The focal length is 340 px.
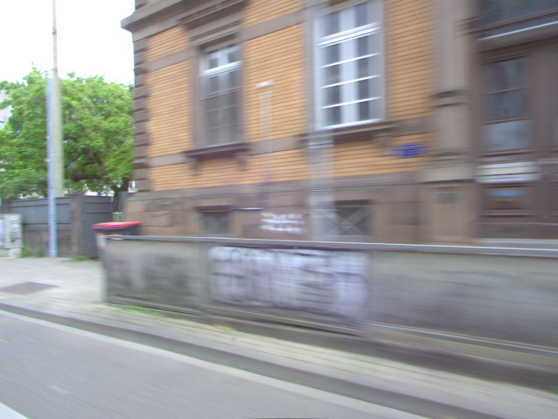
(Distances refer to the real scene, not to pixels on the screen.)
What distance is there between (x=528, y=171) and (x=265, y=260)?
449cm

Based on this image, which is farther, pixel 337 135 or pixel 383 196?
pixel 337 135

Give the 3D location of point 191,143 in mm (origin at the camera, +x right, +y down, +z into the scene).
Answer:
(-2067, -1502, 8151)

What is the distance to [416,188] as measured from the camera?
217 inches

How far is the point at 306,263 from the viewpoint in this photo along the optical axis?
364 centimetres

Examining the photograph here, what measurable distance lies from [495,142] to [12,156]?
22916 mm

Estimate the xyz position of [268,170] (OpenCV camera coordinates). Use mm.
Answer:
(-222, -763, 7107)

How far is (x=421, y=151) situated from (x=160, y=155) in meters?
6.21

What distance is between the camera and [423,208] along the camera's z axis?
5434mm

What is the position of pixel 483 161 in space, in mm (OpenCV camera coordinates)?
(3396, -765, 5657)

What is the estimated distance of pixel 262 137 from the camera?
7223mm

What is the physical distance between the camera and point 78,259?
32.6 feet

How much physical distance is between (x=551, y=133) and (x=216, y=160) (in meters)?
6.19

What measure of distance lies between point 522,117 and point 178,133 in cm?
702

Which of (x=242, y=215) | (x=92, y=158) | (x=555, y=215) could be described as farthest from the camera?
(x=92, y=158)

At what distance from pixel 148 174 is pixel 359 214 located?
224 inches

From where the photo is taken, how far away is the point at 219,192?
7594 millimetres

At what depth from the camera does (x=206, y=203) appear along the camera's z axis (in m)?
7.62

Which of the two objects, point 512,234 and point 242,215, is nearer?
point 512,234

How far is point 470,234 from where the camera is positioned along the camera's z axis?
4923 mm

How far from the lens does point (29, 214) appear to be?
11824mm

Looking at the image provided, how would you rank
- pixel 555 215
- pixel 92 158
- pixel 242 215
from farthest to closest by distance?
1. pixel 92 158
2. pixel 242 215
3. pixel 555 215
